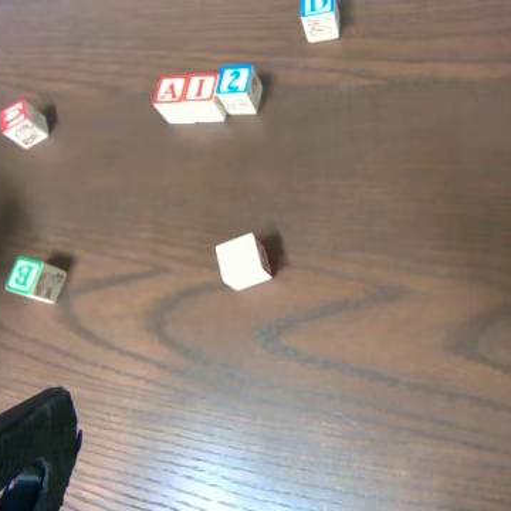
Q1. how far in front of the tool tip is the red-faced cube at x=188, y=104, along the approach
Give it in centimetres. Roughly is fine. Leave out the unit.
A1. 35

Q2. how far in front of the tool tip is the block at x=242, y=253, along the approach
Give it in centimetres. Roughly is fine. Leave out the unit.
A2. 24

Q3. What is the lateral distance, with direction, from the gripper tips to the block at x=242, y=253, in centimetres? Roughly is fine. Leave out the unit. Count left as positive.
A3. +4

Q4. On the wrist camera, does the arm need to shift up or down to be pointed dead at the red-faced cube at x=188, y=104?
A4. up

Q5. Relative to the gripper, how far over to the left or right is the red-faced cube at x=188, y=104, in centimetres? Roughly is fine. Leave out the unit. Positive means left.
A5. +9

